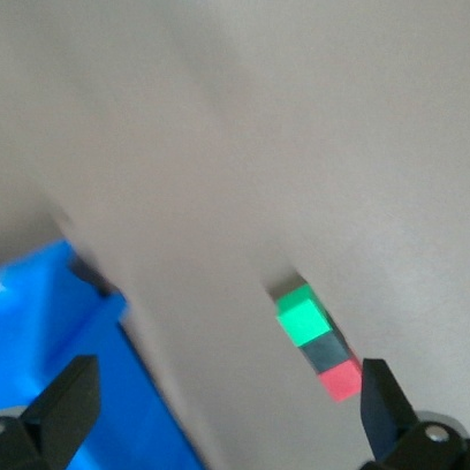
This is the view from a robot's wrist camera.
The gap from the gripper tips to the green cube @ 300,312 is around 21.9 centimeters.
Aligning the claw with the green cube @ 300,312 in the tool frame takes 4.4 centimeters right and 3.7 centimeters down.
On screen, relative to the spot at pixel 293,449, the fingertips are higher.
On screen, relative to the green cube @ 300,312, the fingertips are lower.
